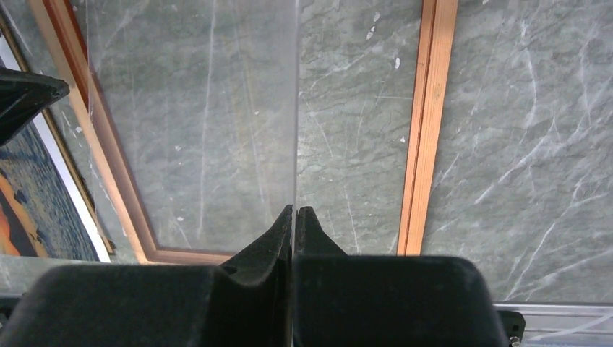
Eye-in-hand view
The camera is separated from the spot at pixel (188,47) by 10.7 inches.
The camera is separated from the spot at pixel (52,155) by 13.7 inches.
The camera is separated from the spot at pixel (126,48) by 11.0 inches.
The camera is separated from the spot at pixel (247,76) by 10.9 inches.
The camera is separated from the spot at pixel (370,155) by 11.7 inches.
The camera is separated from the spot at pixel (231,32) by 10.3 inches.
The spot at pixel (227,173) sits 13.0 inches from the camera.
